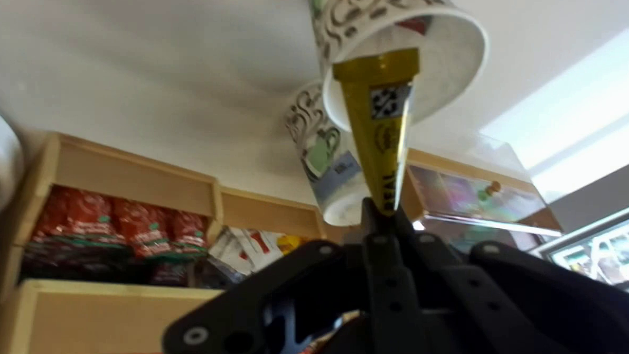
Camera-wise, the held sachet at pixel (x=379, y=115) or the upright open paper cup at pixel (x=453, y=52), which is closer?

The held sachet

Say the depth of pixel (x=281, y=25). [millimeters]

278 millimeters

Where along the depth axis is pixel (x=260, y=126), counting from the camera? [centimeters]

35.9 centimeters

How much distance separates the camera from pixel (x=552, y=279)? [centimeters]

10.6 centimeters

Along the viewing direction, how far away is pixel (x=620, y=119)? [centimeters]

50.8 centimeters

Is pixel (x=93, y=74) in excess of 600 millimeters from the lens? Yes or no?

No

